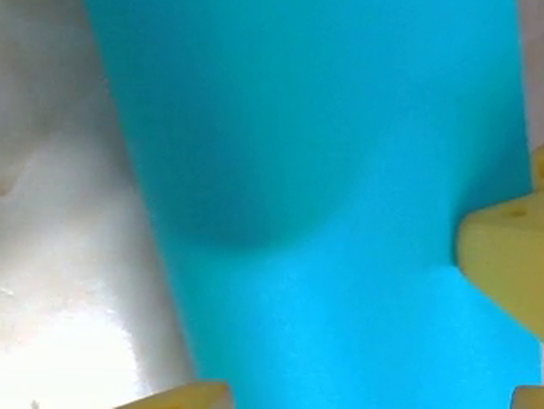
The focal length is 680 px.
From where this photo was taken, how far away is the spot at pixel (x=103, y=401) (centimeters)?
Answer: 13.9 cm
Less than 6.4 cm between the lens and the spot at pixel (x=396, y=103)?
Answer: No
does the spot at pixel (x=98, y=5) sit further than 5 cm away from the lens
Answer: Yes
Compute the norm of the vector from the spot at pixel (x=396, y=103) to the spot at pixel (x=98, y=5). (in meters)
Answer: 0.055 m
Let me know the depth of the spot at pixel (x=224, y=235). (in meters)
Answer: 0.122 m
